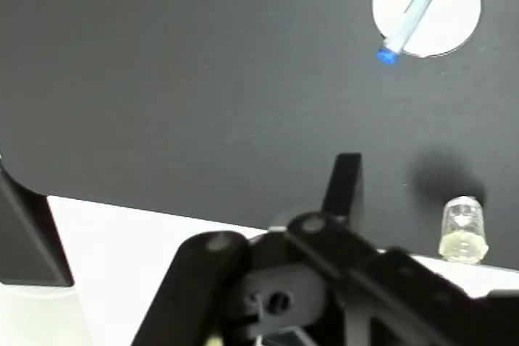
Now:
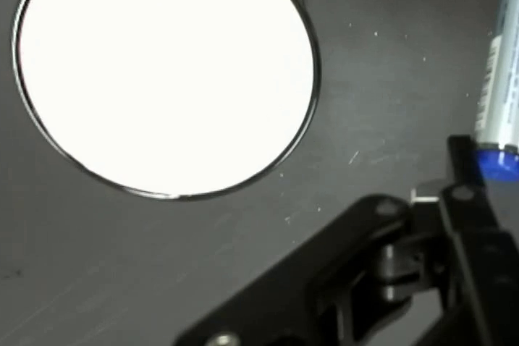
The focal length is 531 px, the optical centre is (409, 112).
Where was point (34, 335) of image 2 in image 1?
[325, 97]
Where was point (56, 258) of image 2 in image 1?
[343, 63]
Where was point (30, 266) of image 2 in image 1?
[331, 65]
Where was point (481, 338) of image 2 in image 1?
on the gripper
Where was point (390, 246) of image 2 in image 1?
on the gripper
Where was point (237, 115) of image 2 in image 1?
[454, 19]
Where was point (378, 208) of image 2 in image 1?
on the gripper
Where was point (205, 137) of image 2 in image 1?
[440, 25]
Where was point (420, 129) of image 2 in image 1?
out of view
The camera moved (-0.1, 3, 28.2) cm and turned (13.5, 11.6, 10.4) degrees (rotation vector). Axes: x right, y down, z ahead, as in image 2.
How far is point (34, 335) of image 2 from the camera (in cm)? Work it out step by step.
Match in image 1: (325, 97)
Lens distortion: small
Without the rotation = (325, 97) rotated by (-13.5, -11.6, -10.4) degrees = (216, 253)
Shift in x = 216 − 34 = 182 px
Pixels from centre = 216 − 409 = -193 px
Depth = (focal length × move right − pixels from centre × move ahead) / shift = (531 × (-0.1) − (-193) × 28.2) / 182 = (-53.1 − (-5442.6)) / 182 = 5389.5 / 182 = 29.6 cm
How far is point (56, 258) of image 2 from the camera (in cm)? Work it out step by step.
Match in image 1: (343, 63)
Lens distortion: small
Without the rotation = (343, 63) rotated by (-13.5, -11.6, -10.4) degrees = (232, 213)
Shift in x = 232 − 56 = 176 px
Pixels from centre = 232 − 409 = -177 px
Depth = (focal length × move right − pixels from centre × move ahead) / shift = (531 × (-0.1) − (-177) × 28.2) / 176 = (-53.1 − (-4991.4)) / 176 = 4938.3 / 176 = 28.1 cm
